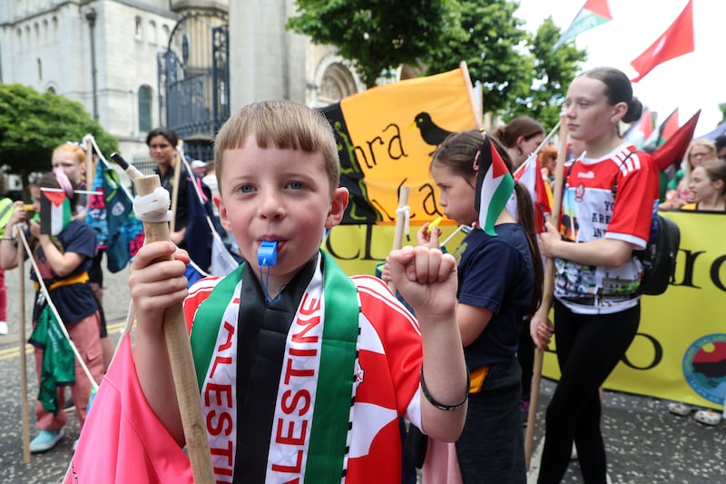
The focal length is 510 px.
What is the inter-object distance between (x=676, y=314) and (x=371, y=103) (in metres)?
2.90

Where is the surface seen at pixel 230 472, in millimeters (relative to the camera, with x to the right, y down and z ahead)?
(-306, 535, 1174)

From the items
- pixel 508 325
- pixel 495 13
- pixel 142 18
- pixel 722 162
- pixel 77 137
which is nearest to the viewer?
pixel 508 325

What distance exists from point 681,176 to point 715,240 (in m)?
4.40

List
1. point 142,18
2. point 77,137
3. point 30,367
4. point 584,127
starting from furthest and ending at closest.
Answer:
point 142,18
point 77,137
point 30,367
point 584,127

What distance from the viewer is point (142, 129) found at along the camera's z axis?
36.0 metres

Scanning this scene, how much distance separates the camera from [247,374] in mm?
1154

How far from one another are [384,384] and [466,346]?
30.8 inches

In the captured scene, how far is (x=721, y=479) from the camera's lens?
2.94 m

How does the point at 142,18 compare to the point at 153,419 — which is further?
the point at 142,18

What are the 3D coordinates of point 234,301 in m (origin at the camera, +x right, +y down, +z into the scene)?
(-0.30, 0.14, 1.20)

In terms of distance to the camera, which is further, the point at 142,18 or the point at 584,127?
the point at 142,18

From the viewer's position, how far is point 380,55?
12320 mm

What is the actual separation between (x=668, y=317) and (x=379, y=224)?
7.86 ft

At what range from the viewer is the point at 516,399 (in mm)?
1970

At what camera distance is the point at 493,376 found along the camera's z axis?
74.2 inches

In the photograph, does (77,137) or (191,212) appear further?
(77,137)

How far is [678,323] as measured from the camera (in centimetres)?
396

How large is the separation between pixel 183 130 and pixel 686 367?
13.2m

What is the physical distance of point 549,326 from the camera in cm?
265

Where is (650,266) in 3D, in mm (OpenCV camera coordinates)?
(1335, 114, 2352)

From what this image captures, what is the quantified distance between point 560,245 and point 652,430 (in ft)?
6.73

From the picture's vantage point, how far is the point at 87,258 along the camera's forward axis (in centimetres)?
339
